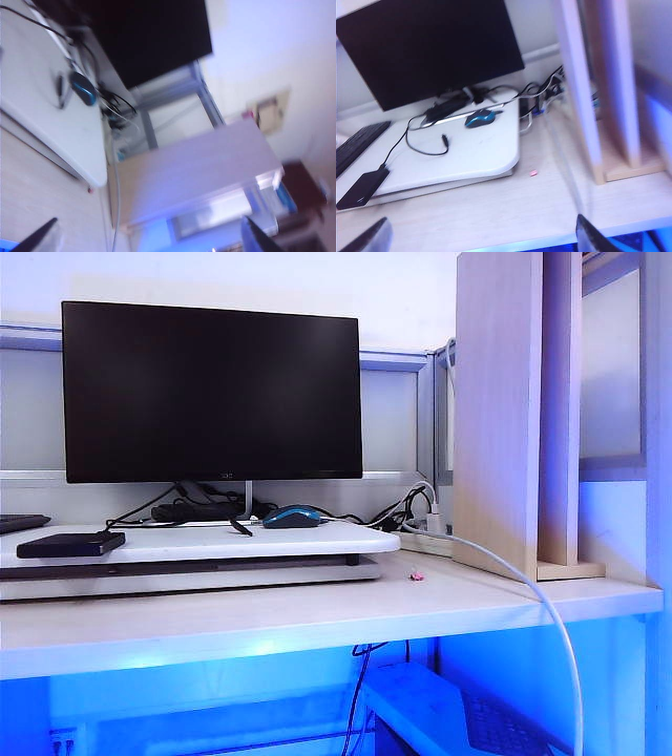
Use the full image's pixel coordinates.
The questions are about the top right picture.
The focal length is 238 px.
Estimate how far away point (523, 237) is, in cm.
41.1
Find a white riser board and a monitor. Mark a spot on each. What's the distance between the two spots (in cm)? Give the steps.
White riser board: pixel (489, 152), depth: about 56.3 cm
Monitor: pixel (431, 47), depth: about 76.5 cm
Offset across the image: about 37.1 cm
Depth offset = 76.5 - 56.3 = 20.2 cm
Distance = sqrt(offset across the image^2 + depth offset^2) = sqrt(37.1^2 + 20.2^2) = 42.2 cm
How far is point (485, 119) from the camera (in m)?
0.683
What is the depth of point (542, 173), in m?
0.530
